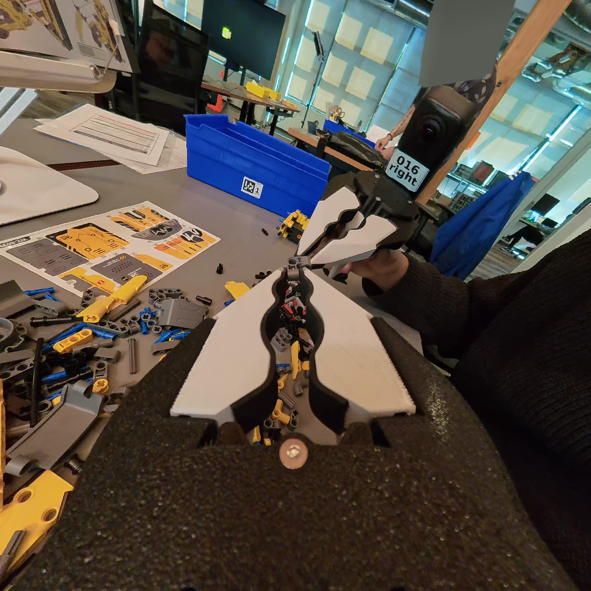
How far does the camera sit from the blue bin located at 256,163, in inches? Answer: 18.3 in
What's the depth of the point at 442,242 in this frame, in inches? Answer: 61.8 in
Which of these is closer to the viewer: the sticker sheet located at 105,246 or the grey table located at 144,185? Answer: The sticker sheet
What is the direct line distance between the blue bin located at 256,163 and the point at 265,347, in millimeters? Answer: 470 mm
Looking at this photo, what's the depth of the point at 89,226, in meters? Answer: 0.293 m
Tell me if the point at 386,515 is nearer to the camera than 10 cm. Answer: Yep
